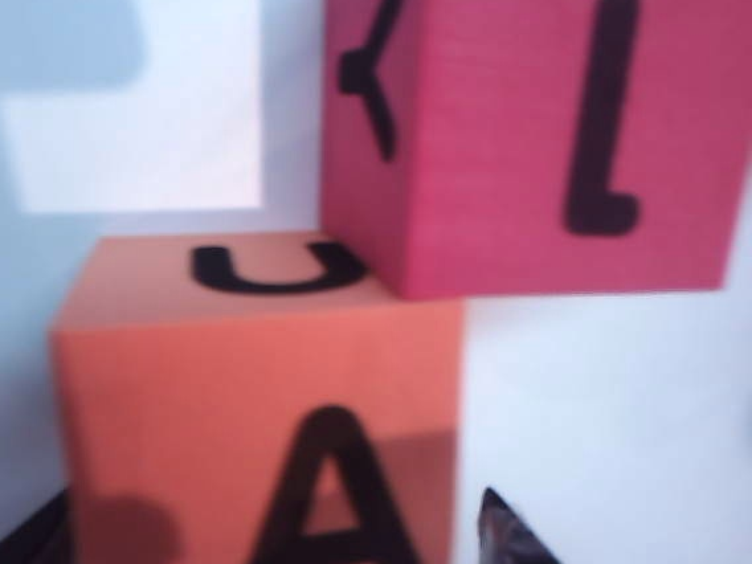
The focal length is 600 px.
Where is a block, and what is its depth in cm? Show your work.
Location: (258, 409)
Edges: (61, 408), (456, 408)
Apparent size = 456 − 61 = 395 px
True size ≈ 5.1 cm
Depth = focal length × true size ÷ apparent size = 600 × 5.1 ÷ 395 = 7.7 cm
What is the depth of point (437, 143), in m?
0.07
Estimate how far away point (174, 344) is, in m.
0.07
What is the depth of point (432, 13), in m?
0.07
